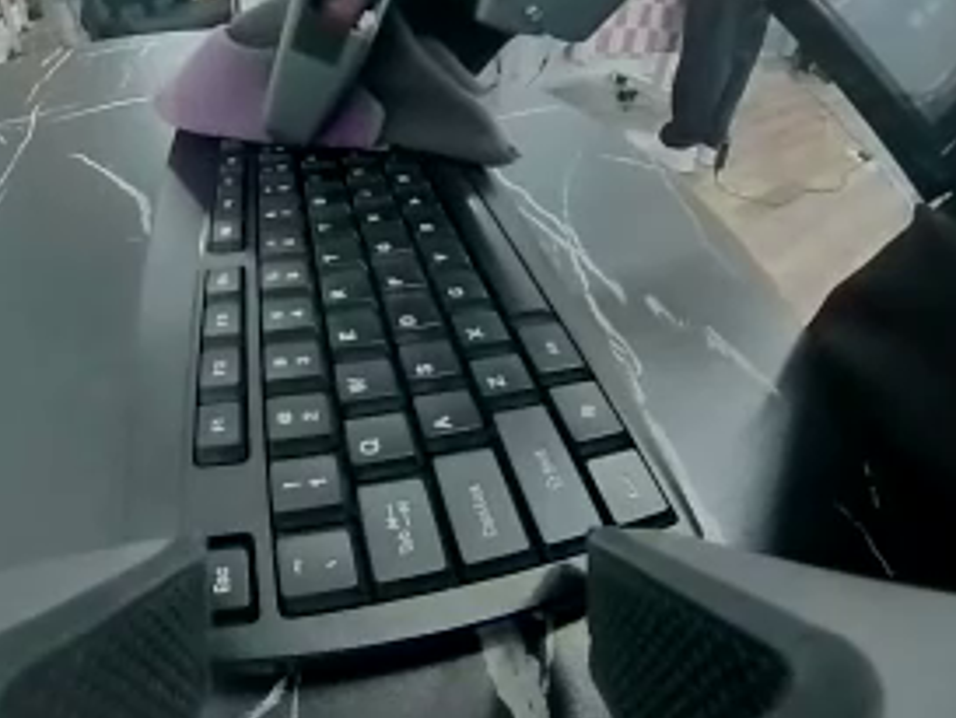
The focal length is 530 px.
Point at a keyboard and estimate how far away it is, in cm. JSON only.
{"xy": [407, 439], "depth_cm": 12.9}
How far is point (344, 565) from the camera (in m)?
0.104
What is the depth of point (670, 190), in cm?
27.3
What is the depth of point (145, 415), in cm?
13.0
